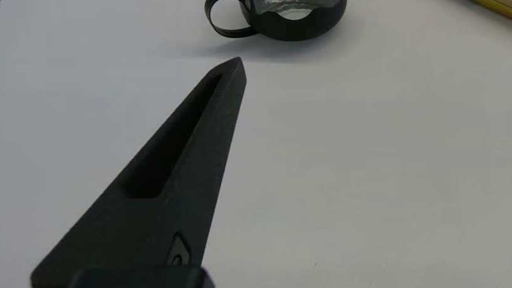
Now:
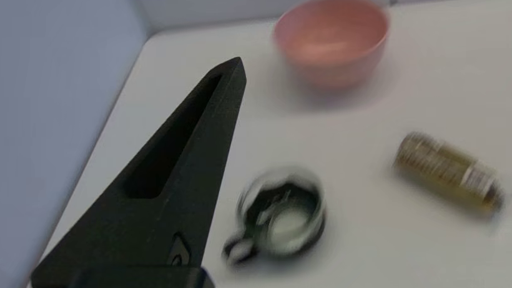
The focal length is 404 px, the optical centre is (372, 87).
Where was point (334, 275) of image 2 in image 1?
[348, 66]
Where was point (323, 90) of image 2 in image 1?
out of view
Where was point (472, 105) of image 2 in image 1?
out of view
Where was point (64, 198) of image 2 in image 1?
out of view
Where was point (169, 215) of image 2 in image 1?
on the gripper
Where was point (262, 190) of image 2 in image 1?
out of view
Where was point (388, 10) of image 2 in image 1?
out of view
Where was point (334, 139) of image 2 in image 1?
out of view
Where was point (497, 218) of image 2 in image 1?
out of view
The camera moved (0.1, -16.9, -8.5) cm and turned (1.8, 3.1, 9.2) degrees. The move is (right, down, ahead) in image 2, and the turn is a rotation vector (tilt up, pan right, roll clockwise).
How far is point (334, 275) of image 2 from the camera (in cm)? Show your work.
Match in image 1: (348, 66)
Lens distortion: small
With the camera's turn undone = (348, 66) rotated by (-1.8, -3.1, -9.2) degrees = (324, 84)
Disparity in y = 84 - 275 = -191 px
Pixels from centre = 84 - 87 = -3 px
Depth = (focal length * move down - pixels from centre * move ahead) / disparity = (404 * (-16.9) - (-3) * (-8.5)) / (-191) = (-6827.6 - 25.5) / (-191) = -6853.1 / (-191) = 35.9 cm
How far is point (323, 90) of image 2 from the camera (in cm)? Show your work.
Match in image 1: out of view, so can't triangulate
Depth: about 53.8 cm
